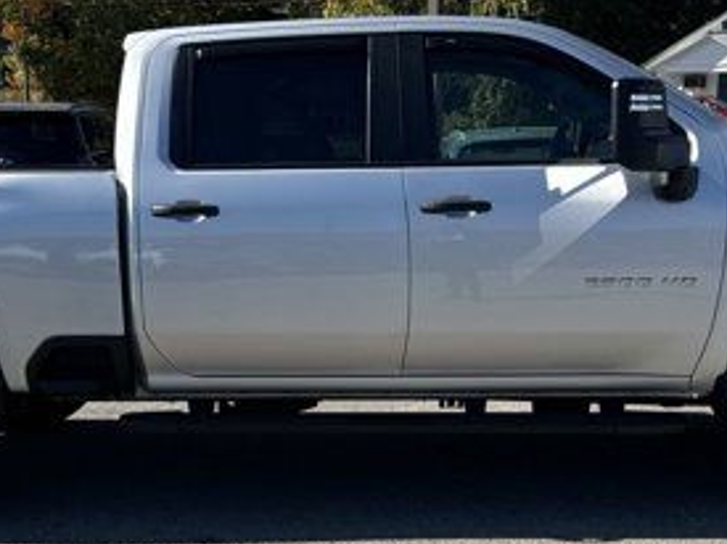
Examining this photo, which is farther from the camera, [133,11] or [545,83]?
[133,11]

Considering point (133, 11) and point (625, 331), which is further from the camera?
point (133, 11)

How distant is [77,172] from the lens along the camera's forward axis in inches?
206

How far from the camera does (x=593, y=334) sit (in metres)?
5.13

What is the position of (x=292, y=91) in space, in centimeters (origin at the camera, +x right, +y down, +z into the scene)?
(-30, -74, 531)

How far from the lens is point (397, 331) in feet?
16.9

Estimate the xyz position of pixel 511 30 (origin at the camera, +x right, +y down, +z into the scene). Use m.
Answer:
(0.59, -0.97, 5.26)

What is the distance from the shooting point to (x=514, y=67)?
17.3 ft

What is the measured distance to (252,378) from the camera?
5.33 m

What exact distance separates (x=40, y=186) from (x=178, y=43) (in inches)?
33.0

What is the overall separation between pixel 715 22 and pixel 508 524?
46.8 meters

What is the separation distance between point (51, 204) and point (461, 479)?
2287 mm

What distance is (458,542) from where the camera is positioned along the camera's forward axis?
509 centimetres

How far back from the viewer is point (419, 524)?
17.5 ft

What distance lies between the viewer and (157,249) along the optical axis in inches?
201

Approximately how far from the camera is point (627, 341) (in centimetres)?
514

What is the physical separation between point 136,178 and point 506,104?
153 cm

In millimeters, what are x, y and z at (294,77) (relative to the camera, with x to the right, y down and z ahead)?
(-285, -795, 5321)

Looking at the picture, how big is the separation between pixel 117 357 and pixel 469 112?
1760 millimetres

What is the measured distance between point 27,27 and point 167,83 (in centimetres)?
4175
